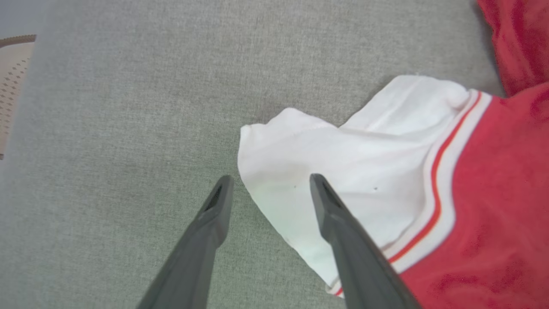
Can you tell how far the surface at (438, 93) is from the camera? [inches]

I'd say 5.6 in.

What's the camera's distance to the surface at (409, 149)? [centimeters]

Estimated at 13.9 cm.

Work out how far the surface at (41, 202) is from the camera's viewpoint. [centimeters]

Depth: 15.8 cm.

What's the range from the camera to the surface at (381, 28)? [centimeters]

It's 16.3 cm away.

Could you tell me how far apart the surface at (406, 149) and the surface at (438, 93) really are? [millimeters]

They're about 46 mm apart.

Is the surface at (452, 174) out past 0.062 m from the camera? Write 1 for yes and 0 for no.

1

